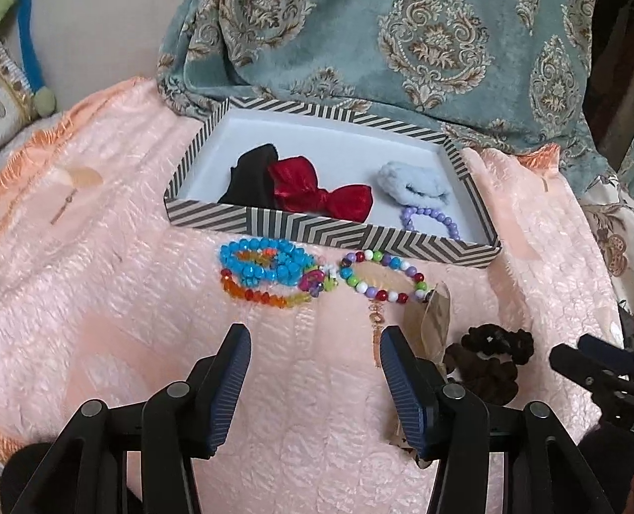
Q: how far the pale blue scrunchie seen at [412, 179] from the striped box seen at [317, 231]
a: 12.6 cm
b: 6.4 cm
c: 3.3 cm
A: a
Q: Distance between the red bow seen at [317, 191] and the spot at [538, 323] please
a: 25.3 cm
b: 12.2 cm
A: a
Q: The spot at [255, 294] is how far from the pink quilted cloth seen at [69, 283]?
a: 25.3 cm
b: 15.9 cm
c: 40.4 cm
A: b
